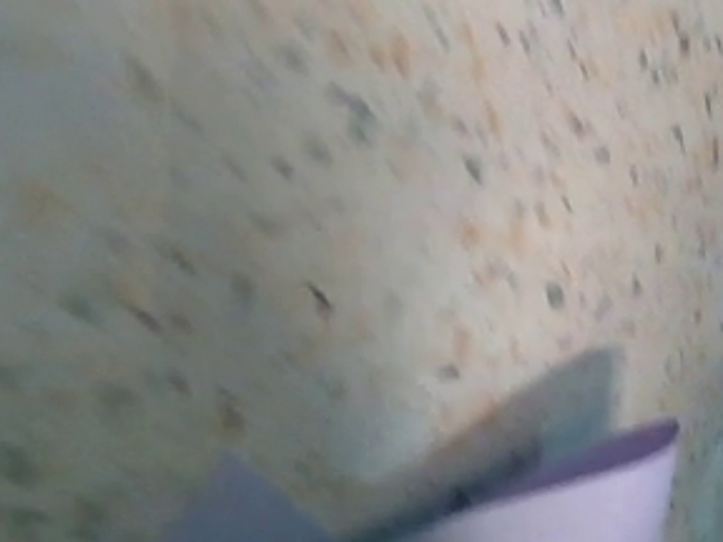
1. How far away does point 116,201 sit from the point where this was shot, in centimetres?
6.8 cm
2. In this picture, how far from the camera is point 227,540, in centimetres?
8.0 cm
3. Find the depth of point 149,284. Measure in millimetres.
71 mm
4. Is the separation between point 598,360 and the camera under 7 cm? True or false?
False
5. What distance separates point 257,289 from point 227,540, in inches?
0.8 in
